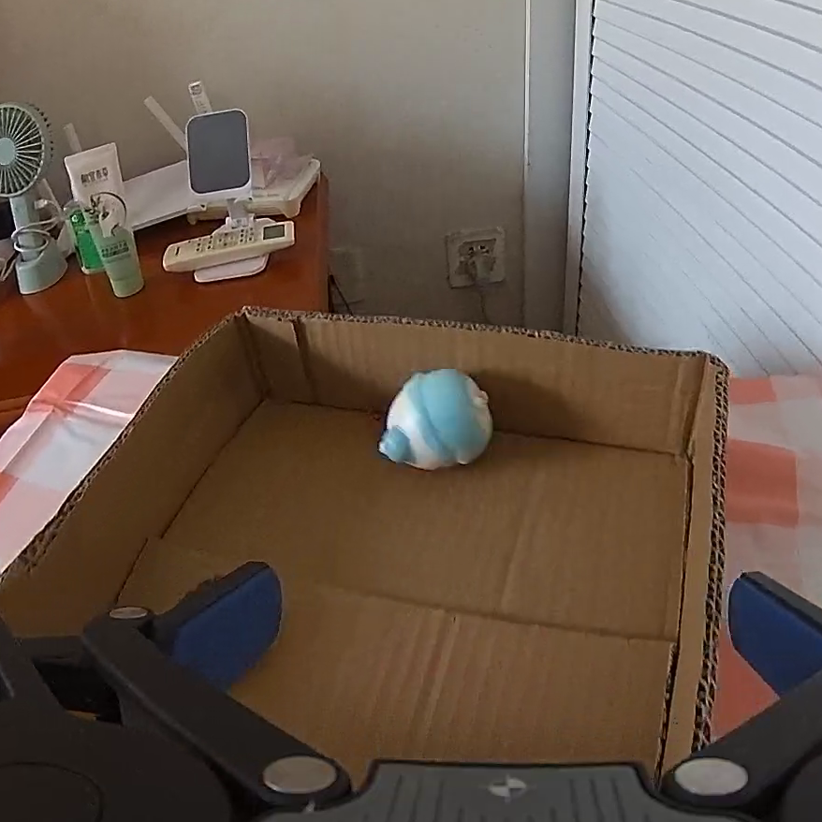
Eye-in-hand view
Is the blue-white toy thinner than 10 centimeters across?
=> yes
Is the blue-white toy down or up from the cardboard box near x=522, y=604 as it appears in the image?
=> up
